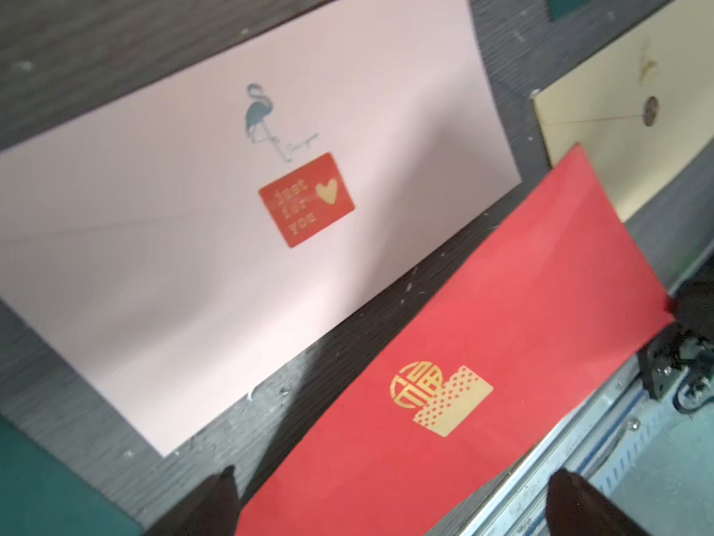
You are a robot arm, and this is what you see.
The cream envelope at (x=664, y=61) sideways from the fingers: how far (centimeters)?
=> From here, 20.1 centimeters to the right.
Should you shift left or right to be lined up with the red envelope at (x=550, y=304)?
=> right
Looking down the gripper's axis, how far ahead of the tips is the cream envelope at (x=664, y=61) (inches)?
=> Roughly 9.1 inches.
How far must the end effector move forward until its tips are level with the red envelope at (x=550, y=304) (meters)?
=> 0.071 meters or so.
